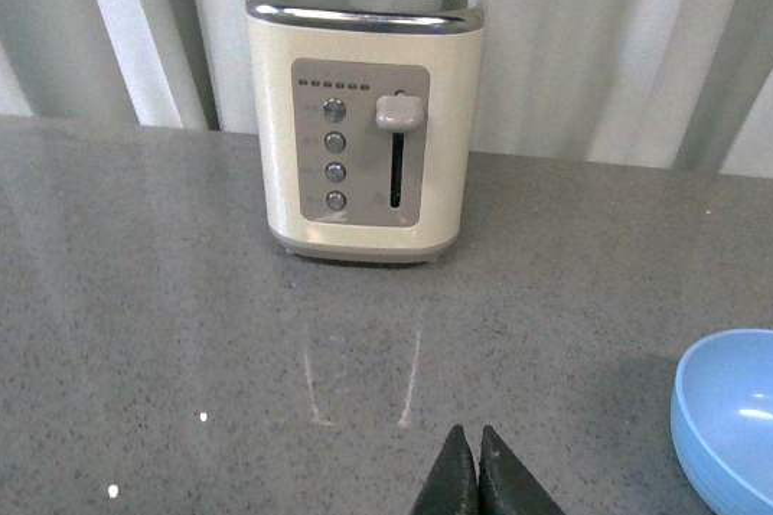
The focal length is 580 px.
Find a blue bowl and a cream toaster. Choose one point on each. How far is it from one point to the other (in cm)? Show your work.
Blue bowl: pixel (772, 407), depth: about 33.2 cm
Cream toaster: pixel (368, 56), depth: about 35.1 cm
Offset in the image plane: about 31.7 cm
Depth offset = 35.1 - 33.2 = 1.9 cm
Distance = sqrt(offset in the image plane^2 + depth offset^2) = sqrt(31.7^2 + 1.9^2) = 31.8 cm
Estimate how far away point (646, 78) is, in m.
0.570
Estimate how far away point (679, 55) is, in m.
0.561
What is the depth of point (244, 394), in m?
0.353
